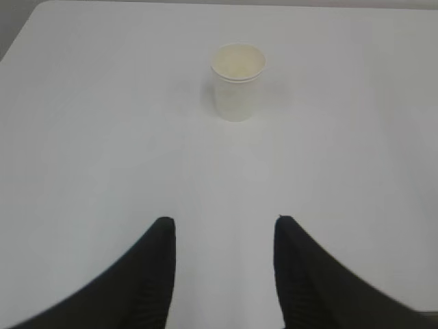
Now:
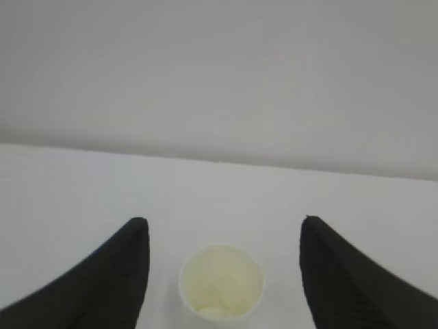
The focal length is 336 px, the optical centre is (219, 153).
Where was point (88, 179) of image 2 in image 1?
[131, 25]
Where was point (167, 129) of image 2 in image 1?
out of view
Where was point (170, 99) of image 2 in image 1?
out of view
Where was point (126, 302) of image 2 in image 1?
on the gripper
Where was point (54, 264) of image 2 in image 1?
[124, 79]
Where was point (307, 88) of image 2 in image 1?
out of view
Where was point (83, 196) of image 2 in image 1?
[131, 36]
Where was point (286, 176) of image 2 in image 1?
[290, 13]
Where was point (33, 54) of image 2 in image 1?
out of view
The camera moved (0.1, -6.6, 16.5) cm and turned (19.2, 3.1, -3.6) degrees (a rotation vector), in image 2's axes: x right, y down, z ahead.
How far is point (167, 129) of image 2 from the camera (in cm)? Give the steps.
Same point in image 1: out of view, so can't triangulate
Depth by eye ≈ 55.2 cm
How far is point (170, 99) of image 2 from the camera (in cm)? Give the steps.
Same point in image 1: out of view, so can't triangulate
Depth by eye ≈ 51.8 cm
